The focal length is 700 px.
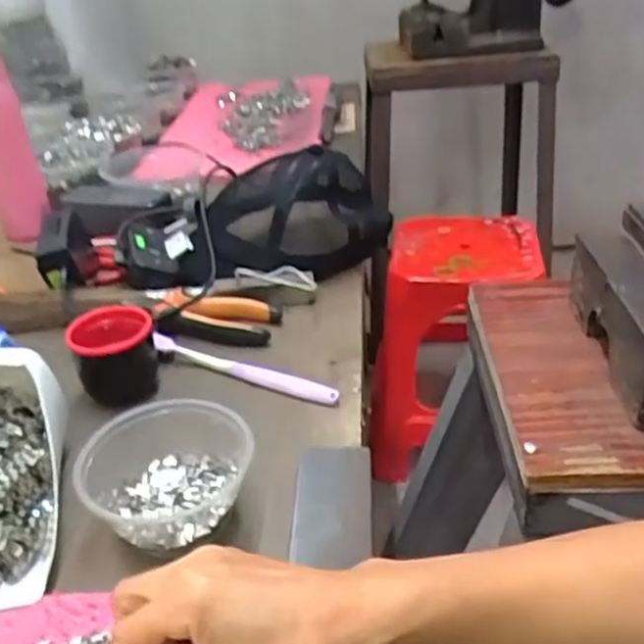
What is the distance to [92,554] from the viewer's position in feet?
1.45

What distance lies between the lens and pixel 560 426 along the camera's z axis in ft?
1.82

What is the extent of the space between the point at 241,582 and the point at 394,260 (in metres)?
1.05

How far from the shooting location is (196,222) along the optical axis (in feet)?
2.43

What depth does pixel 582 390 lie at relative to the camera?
0.59m

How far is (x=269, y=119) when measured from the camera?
1160mm

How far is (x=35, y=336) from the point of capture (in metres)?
0.67

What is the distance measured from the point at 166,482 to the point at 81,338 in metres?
0.14

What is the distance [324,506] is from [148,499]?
0.375ft

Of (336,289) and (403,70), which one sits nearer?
(336,289)

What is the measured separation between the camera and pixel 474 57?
64.11 inches

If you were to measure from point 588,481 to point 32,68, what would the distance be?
1076 mm

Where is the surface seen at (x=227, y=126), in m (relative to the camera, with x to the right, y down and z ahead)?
(-0.161, -0.335, 1.190)

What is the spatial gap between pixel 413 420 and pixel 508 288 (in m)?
0.66

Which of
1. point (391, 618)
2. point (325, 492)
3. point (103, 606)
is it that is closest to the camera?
point (391, 618)

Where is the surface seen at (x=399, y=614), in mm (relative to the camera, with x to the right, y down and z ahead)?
(34, 130, 311)

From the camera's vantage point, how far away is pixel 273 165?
0.75 meters

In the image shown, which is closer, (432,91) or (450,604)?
(450,604)

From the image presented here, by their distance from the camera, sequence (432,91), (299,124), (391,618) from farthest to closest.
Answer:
(432,91), (299,124), (391,618)

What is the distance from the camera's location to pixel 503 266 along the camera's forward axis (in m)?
1.31

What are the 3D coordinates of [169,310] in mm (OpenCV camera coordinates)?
(-140, -11, 636)

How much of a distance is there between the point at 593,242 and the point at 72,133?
74.1 centimetres

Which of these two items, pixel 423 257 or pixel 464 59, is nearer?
pixel 423 257
